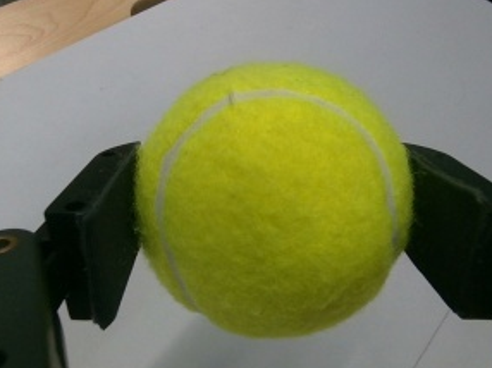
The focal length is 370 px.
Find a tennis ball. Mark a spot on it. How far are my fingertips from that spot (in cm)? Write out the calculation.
Where the fingertips would meet: at (260, 185), depth ~ 10.8 cm
Tennis ball: at (270, 196), depth ~ 7.8 cm
Forward = object depth - fingertip depth = 7.8 - 10.8 = -3.0 cm
Right of the fingertips ~ 0.1 cm
Down from the fingertips ~ 0.4 cm
Distance = sqrt(forward**2 + right**2 + down**2) = sqrt((-3.0)**2 + 0.1**2 + 0.4**2) = 3.0 cm
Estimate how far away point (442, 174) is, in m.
0.090
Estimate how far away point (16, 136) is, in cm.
22.8
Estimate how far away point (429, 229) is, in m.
0.095
